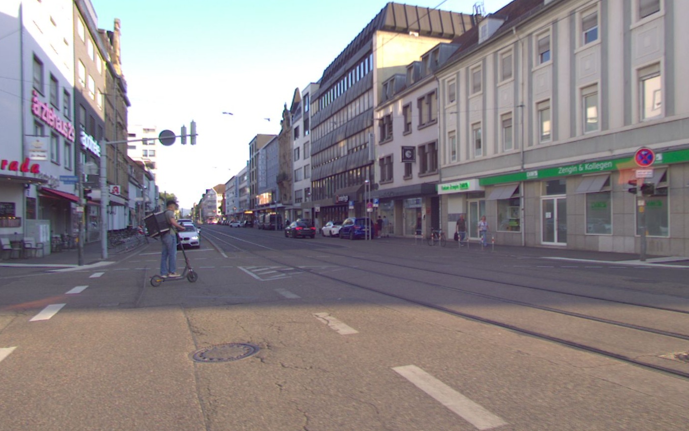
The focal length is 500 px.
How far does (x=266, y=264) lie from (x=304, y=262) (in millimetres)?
1461

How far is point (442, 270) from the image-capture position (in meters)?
13.3

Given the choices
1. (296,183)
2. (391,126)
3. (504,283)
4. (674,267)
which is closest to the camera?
(504,283)

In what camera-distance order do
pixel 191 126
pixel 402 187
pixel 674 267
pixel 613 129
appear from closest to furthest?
1. pixel 674 267
2. pixel 613 129
3. pixel 191 126
4. pixel 402 187

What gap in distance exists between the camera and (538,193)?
24.3m

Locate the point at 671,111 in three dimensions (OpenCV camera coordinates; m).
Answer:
(11.72, -3.63, 17.31)

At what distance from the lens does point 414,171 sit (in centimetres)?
3715

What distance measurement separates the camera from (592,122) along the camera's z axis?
21.2 meters

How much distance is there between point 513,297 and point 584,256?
1159 centimetres

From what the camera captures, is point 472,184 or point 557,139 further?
point 472,184

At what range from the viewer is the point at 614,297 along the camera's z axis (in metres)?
8.25

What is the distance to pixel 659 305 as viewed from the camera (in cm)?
717

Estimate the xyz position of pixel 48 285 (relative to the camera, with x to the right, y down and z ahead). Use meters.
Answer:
(-6.72, 1.54, 11.57)

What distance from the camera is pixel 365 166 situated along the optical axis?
46.6 m

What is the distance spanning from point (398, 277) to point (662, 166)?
1227 centimetres

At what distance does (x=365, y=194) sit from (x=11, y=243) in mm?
22455

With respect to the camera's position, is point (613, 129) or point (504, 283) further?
point (613, 129)

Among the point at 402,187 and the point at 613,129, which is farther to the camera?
the point at 402,187

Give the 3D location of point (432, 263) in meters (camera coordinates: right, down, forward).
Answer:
(2.77, 1.45, 15.41)

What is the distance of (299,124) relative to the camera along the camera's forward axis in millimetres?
73474

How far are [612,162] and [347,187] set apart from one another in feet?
114

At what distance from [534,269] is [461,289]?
4633 millimetres

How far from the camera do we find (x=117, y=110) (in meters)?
54.5
